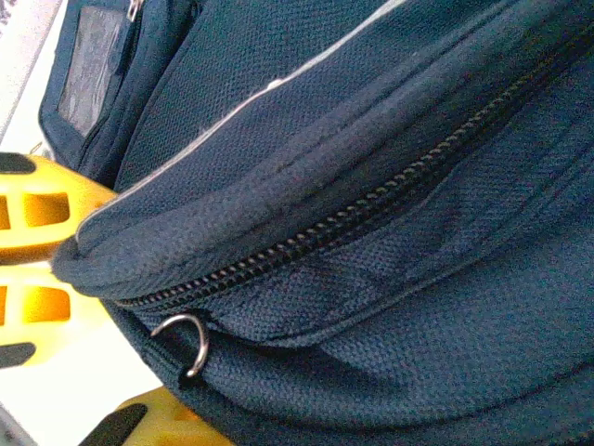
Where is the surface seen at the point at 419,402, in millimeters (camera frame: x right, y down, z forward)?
(20, 29, 60)

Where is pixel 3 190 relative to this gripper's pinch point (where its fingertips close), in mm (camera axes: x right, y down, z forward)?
(-80, -45, 4)

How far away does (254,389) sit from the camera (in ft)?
0.22

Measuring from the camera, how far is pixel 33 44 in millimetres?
597

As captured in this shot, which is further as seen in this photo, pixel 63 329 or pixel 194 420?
pixel 63 329

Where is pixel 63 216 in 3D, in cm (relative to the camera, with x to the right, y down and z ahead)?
(-7.2, -0.3, 11.1)

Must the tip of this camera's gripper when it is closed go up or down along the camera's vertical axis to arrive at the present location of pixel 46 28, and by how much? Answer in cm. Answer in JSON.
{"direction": "up", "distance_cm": 36.9}

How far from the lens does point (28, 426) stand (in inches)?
12.20

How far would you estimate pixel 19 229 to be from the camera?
3.78 inches

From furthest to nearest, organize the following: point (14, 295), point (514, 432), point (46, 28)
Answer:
point (46, 28), point (14, 295), point (514, 432)

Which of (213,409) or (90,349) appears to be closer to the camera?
(213,409)

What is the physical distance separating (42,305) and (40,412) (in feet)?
0.96

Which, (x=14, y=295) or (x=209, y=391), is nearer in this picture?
(x=209, y=391)

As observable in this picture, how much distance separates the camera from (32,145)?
1.550ft

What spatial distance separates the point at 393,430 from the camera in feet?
0.19

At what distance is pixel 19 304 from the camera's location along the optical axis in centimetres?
9.4

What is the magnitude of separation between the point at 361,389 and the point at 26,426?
1.234 feet

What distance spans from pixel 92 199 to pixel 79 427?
255 mm

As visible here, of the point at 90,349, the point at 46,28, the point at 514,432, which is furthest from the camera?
the point at 46,28

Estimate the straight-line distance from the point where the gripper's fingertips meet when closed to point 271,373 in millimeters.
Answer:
29

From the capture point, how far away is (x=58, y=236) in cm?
10.0

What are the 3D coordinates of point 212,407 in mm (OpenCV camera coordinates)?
(-15, 33, 65)

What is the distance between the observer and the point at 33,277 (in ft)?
0.32

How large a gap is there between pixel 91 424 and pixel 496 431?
1.007 ft

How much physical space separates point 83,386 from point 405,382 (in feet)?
1.01

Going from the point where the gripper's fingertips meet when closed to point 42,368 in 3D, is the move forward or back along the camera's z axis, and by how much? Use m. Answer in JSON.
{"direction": "forward", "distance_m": 0.229}
